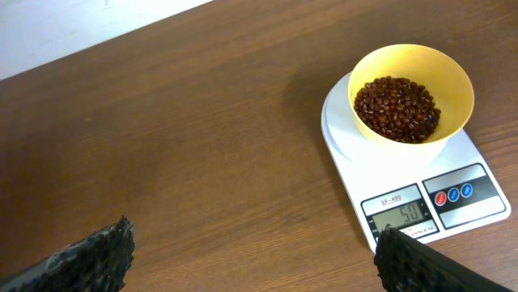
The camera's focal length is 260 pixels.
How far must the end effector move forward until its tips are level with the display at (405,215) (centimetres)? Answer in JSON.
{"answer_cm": 15.7}

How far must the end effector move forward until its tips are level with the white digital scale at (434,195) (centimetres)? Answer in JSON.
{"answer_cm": 16.6}

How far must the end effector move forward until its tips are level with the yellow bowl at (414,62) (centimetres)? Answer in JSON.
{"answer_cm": 23.9}

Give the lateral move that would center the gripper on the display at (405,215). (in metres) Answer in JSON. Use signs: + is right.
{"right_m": 0.163}

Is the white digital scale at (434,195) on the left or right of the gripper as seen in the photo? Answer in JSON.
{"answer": "right"}

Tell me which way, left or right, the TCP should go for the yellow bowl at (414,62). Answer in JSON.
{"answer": "right"}

